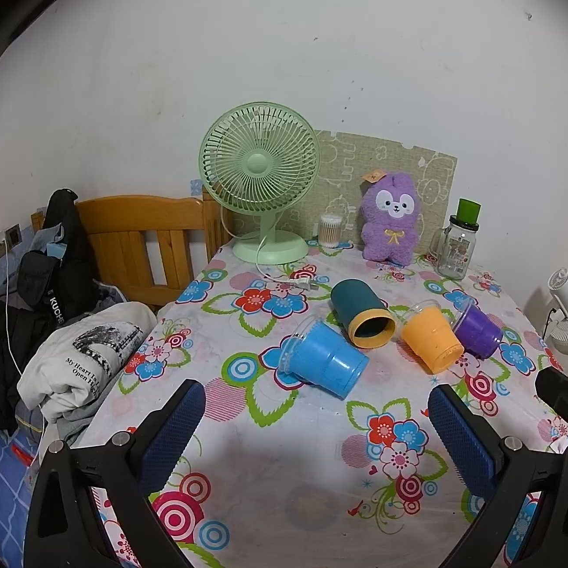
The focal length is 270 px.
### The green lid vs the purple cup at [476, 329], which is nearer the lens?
Looks like the purple cup.

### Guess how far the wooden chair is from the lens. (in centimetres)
68.7 cm, roughly.

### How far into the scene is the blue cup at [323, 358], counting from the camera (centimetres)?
I'd say 27.5 cm.

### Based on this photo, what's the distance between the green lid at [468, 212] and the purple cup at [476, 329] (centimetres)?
roughly 30.7 cm

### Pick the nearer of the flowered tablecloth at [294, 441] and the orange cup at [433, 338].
That's the flowered tablecloth.

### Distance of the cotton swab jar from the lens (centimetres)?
Its depth is about 64.2 cm.

